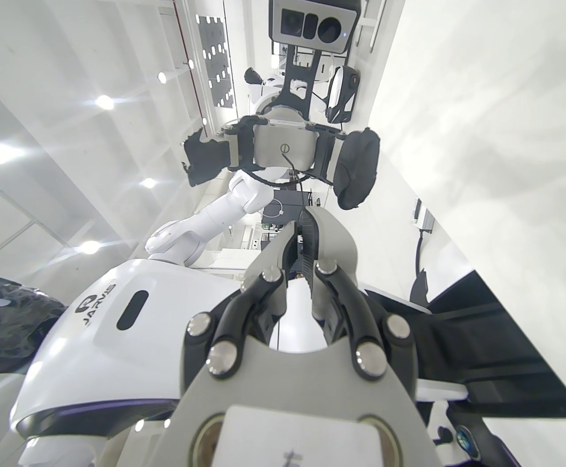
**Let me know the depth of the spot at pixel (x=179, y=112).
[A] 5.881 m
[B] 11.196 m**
A

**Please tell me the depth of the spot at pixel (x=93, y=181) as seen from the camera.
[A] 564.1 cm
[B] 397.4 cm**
B

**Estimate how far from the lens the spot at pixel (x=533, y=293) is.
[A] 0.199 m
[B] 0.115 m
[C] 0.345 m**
A

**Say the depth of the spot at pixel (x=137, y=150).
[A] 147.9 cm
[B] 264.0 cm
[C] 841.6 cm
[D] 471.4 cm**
D

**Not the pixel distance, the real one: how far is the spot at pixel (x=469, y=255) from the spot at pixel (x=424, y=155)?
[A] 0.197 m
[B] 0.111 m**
A

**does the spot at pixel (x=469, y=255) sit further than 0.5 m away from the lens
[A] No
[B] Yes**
A

